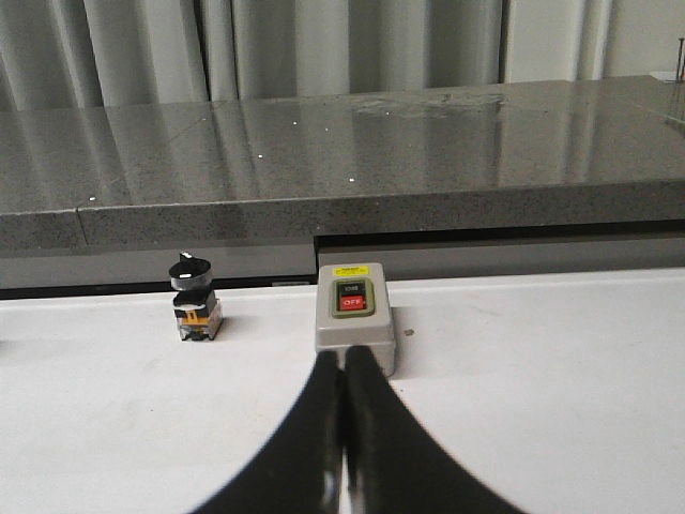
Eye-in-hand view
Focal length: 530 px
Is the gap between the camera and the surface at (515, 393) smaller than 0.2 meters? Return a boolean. False
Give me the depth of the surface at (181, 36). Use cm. 101.3 centimeters.
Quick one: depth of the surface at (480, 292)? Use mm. 508 millimeters.
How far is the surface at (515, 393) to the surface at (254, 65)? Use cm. 86.9 centimeters.
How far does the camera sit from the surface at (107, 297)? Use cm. 54.5 centimeters.
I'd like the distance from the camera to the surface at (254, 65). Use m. 1.053 meters.
